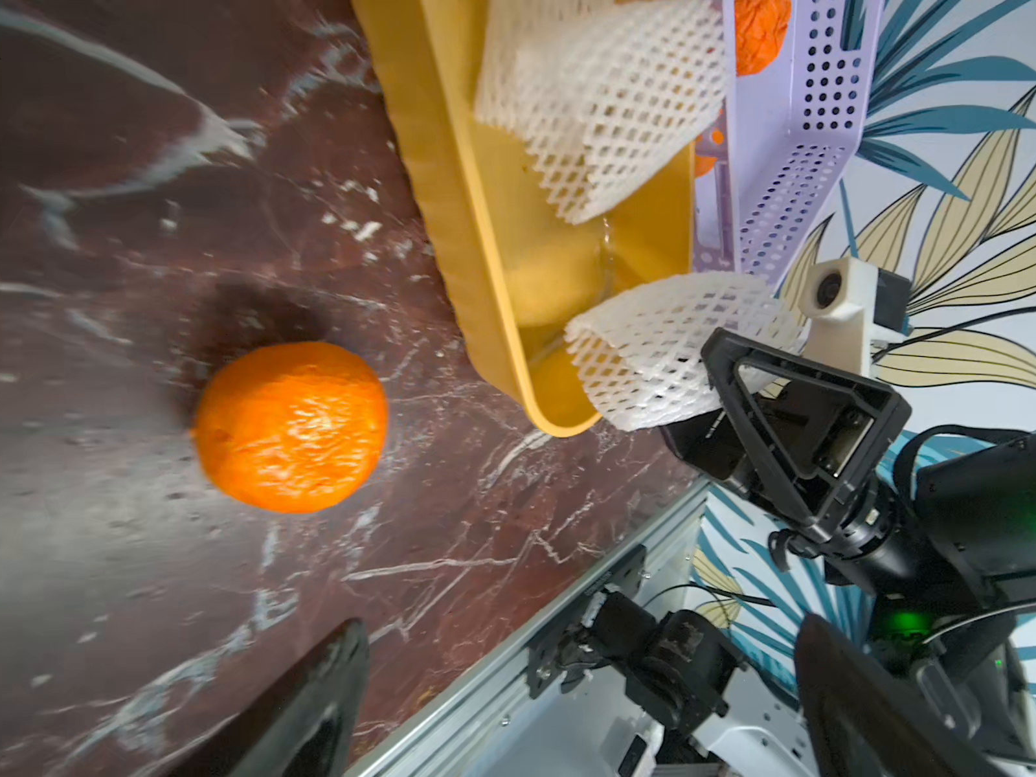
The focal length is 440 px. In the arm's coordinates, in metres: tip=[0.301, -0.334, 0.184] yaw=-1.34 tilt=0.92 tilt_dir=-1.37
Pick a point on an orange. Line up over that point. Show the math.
Orange: at (291, 425)
Going straight down, the gripper lands at: (319, 432)
Offset right in the picture ≈ -0.007 m
Offset up in the picture ≈ 0.006 m
Picture right, in the arm's axes = (cos(yaw), sin(yaw)) = (cos(-1.34), sin(-1.34)) = (0.229, -0.973)
Picture up, in the arm's axes = (-sin(yaw), cos(yaw)) = (0.973, 0.229)
Move = offset right × picture right + offset up × picture up = -0.007 × (0.229, -0.973) + 0.006 × (0.973, 0.229) = (0.004, 0.008) m
New position = tip + move = (0.301, -0.334) + (0.004, 0.008) = (0.305, -0.326) m
Length of the move = √(0.004² + 0.008²) = 0.009 m
Lined up before moving (within 0.02 m)? 0.009 < 0.02, so yes
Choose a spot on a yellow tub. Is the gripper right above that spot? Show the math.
Yellow tub: at (524, 273)
Going straight down, the gripper lands at: (319, 432)
Offset right in the picture ≈ 0.144 m
Offset up in the picture ≈ 0.020 m
Picture right, in the arm's axes = (cos(yaw), sin(yaw)) = (cos(-1.34), sin(-1.34)) = (0.229, -0.973)
Picture up, in the arm's axes = (-sin(yaw), cos(yaw)) = (0.973, 0.229)
Move = offset right × picture right + offset up × picture up = 0.144 × (0.229, -0.973) + 0.020 × (0.973, 0.229) = (0.052, -0.136) m
New position = tip + move = (0.301, -0.334) + (0.052, -0.136) = (0.353, -0.470) m
Length of the move = √(0.052² + (-0.136)²) = 0.146 m
Lined up (within 0.02 m)? 0.146 ≥ 0.02, so no
